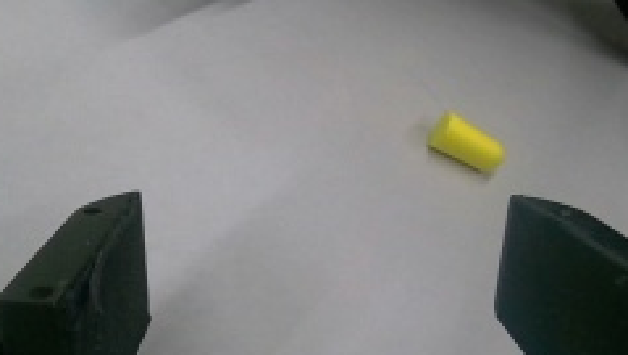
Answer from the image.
The spot at [166, 151] — depth? [centimeters] No need to be exact. Just the number.
Answer:
16
how much further back is the spot at [398, 40] compared to the spot at [592, 348]
[centimeters] No need to be exact. Just the number.
Answer:
15
Give the depth of the spot at [243, 11] relative to the camera. [centimeters] No need to be exact. Just the number.
Answer:
20
From the camera's point of view, is the spot at [455, 348] more than 11 cm away?
Answer:
Yes
Depth of the spot at [258, 151] from the viewer? [centimeters] No need to be exact. Just the number.
Answer:
17
Let me know the depth of the spot at [282, 174]. [centimeters] No need to be exact. Just the number.
Answer:
17
